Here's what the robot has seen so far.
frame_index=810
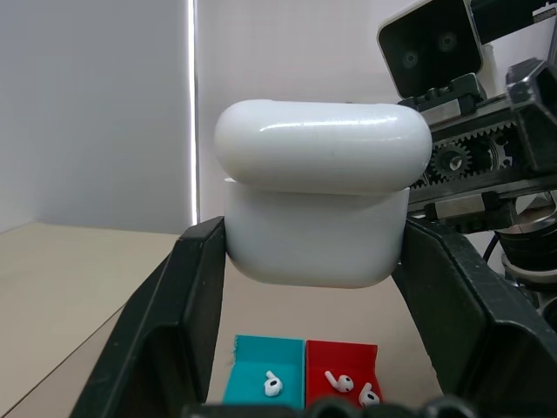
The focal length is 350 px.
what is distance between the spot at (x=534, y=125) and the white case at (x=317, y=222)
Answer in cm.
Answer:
approx. 6.9 cm
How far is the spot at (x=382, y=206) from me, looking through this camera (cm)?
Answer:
approx. 8.7 cm
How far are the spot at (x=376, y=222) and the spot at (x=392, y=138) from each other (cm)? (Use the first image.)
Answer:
approx. 2.4 cm
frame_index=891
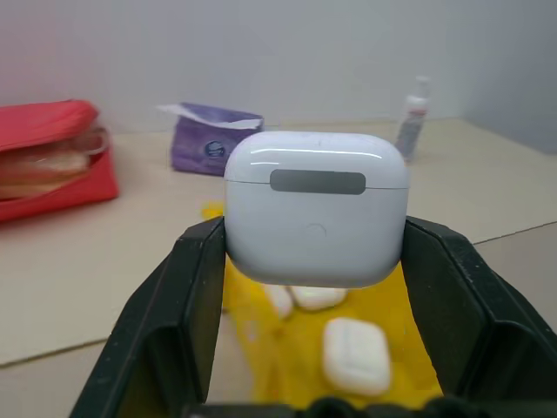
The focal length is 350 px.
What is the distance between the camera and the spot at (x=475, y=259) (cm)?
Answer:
approx. 7.0 cm
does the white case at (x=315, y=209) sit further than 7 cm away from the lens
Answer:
yes
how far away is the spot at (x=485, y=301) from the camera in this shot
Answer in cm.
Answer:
approx. 6.2 cm
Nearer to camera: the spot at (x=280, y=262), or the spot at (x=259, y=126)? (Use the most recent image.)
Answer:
the spot at (x=280, y=262)
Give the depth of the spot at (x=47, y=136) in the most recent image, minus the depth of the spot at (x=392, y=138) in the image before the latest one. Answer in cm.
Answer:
25.7 cm
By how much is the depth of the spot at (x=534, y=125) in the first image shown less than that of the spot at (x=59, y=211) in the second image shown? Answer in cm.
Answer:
24.4 cm
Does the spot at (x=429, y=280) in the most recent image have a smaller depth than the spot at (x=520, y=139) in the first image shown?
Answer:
yes
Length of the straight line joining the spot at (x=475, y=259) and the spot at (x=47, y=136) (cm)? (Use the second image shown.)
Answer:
approx. 38.3 cm
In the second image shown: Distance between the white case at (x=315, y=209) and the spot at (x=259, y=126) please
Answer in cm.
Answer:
approx. 37.3 cm
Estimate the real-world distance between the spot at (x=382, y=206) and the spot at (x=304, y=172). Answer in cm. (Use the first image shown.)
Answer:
approx. 2.4 cm
